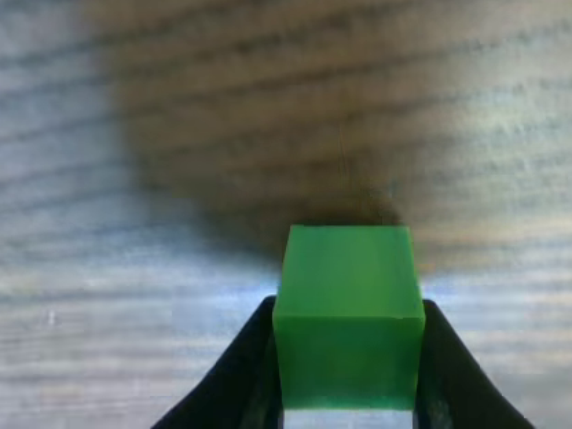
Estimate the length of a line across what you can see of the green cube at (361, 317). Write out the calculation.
Real size ≈ 2.5 cm
Edges: (274, 316), (424, 318)
Size in the image = √((424 - 274)² + (318 - 316)²) = 150 px
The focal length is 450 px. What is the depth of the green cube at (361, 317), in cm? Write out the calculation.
Depth = focal length × real size / size in the image = 450 × 2.5 / 150 = 7.5 cm
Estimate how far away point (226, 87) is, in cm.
9.1
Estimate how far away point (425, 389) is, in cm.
6.1
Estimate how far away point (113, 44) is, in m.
0.087
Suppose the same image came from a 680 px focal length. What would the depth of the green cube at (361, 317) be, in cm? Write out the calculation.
Depth = focal length × real size / size in the image = 680 × 2.5 / 150 = 11.3 cm
